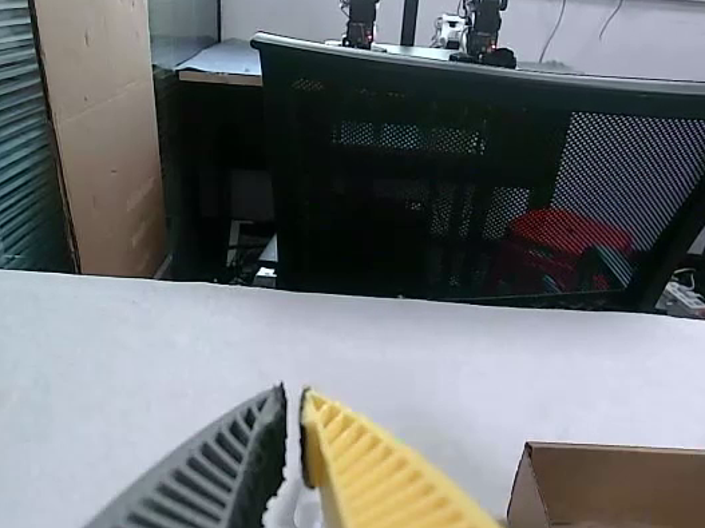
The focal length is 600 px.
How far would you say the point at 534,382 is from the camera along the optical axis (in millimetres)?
475

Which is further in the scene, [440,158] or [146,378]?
[440,158]

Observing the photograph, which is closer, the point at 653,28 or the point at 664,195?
the point at 664,195

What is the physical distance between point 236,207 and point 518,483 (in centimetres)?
183.8

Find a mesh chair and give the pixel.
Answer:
(505, 179)

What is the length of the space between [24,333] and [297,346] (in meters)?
0.227

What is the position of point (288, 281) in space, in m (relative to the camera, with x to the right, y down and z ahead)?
(-0.090, 0.024, 0.836)

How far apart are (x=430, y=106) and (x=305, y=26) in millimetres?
1751

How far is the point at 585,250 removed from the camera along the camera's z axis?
0.774 metres

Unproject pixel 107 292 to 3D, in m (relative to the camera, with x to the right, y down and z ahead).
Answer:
(-0.230, 0.026, 0.559)

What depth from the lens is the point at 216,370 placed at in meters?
0.463

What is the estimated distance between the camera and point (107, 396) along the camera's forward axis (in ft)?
1.407

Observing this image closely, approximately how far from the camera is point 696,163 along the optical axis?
0.693 meters

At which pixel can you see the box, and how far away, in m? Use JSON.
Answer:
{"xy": [598, 480], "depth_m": 0.334}

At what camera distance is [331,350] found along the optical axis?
1.628ft

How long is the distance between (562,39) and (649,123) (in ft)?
5.204

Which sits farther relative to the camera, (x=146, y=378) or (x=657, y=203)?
(x=657, y=203)

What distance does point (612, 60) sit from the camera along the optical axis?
2.096m

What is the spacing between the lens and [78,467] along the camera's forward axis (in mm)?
369
